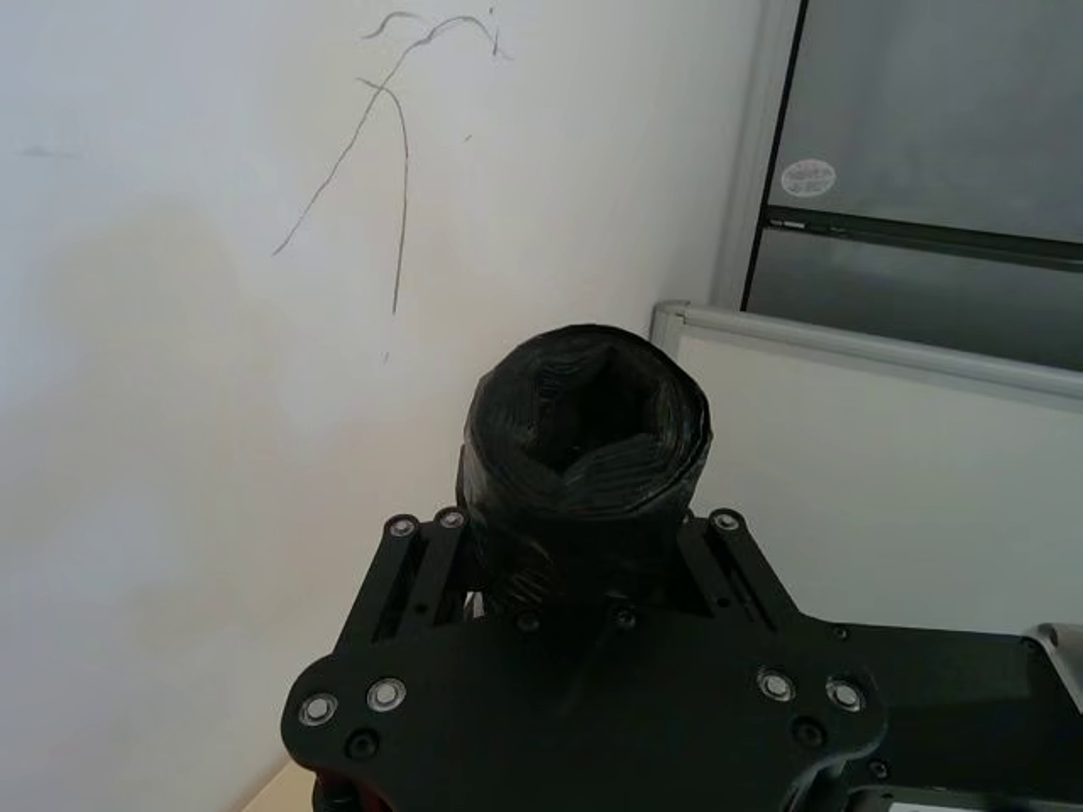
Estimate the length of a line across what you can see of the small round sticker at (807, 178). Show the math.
Actual span ~ 7.5 cm
Edges: (780, 178), (835, 178)
Span in the image = 835 - 780 = 55 px
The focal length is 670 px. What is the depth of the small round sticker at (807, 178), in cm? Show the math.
Distance = focal length * actual span / span in the image = 670 * 7.5 / 55 = 91.4 cm
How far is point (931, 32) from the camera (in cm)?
86.1
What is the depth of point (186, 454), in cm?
25.2
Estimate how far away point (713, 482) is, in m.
0.80
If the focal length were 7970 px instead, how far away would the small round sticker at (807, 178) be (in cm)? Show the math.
Distance = focal length * actual span / span in the image = 7970 * 7.5 / 55 = 1086.8 cm
